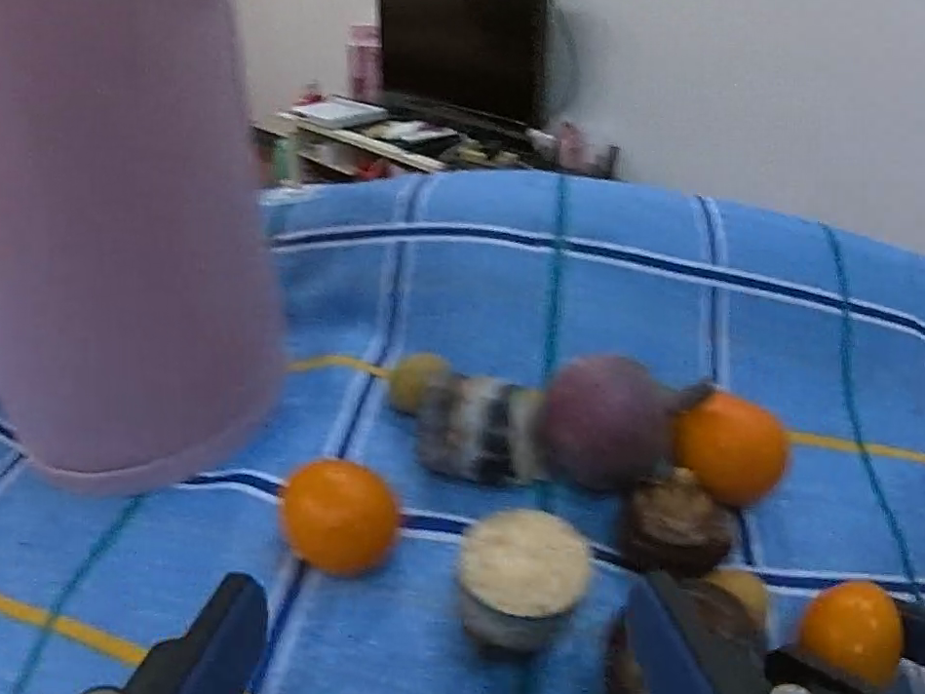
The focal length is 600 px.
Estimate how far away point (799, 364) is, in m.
0.27
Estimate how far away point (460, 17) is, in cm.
150.8
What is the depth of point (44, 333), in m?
0.18
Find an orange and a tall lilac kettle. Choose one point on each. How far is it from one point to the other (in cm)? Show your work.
Orange: pixel (335, 506), depth ≈ 18.3 cm
Tall lilac kettle: pixel (64, 57), depth ≈ 12.4 cm
Gap across the image ≈ 15.5 cm
Depth gap = 18.3 - 12.4 = 5.9 cm
Distance = sqrt(gap across the image^2 + depth gap^2) = sqrt(15.5^2 + 5.9^2) = 16.6 cm
